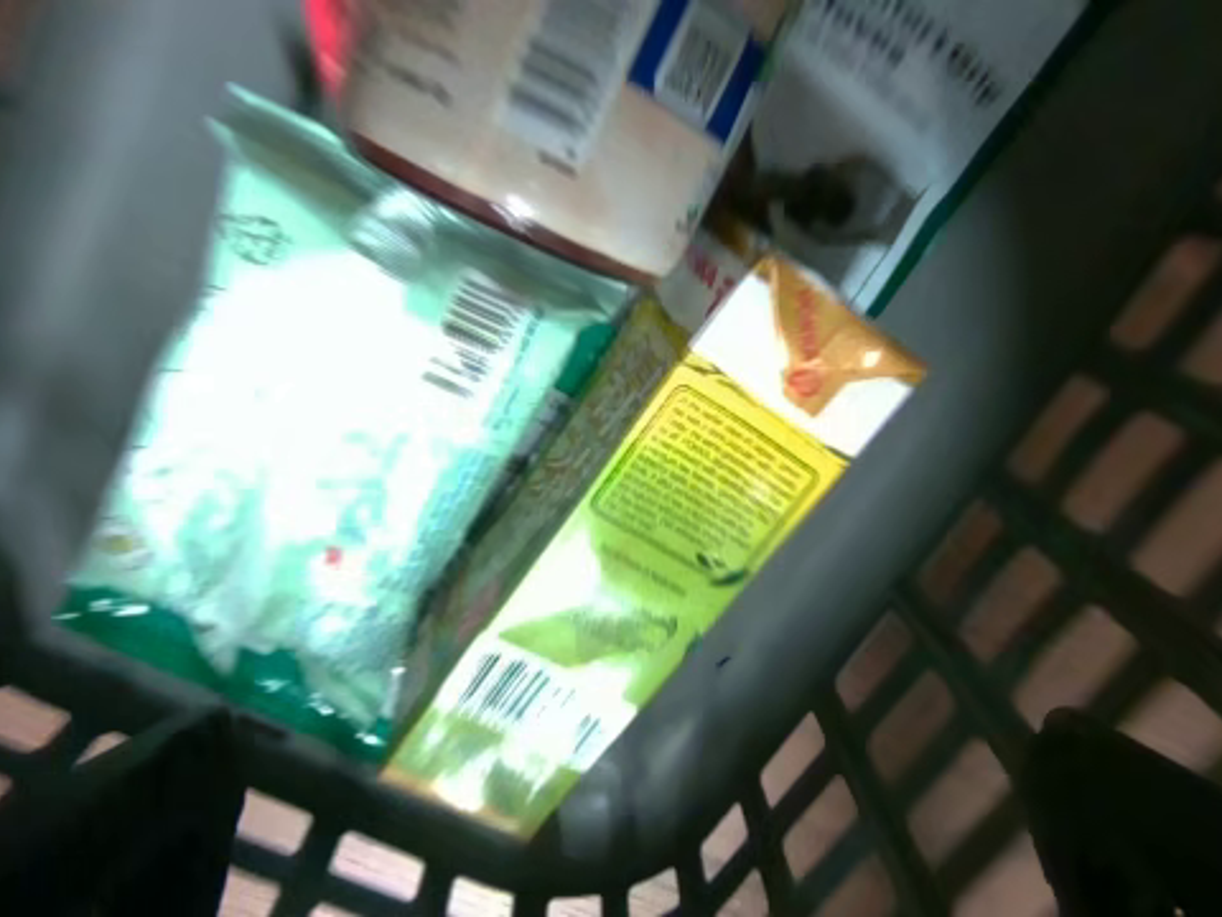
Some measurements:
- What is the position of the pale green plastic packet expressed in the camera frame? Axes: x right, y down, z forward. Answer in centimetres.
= (-5.4, -2.0, 16.9)
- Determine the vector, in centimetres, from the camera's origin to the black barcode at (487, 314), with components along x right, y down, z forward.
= (-2.9, -3.0, 17.0)
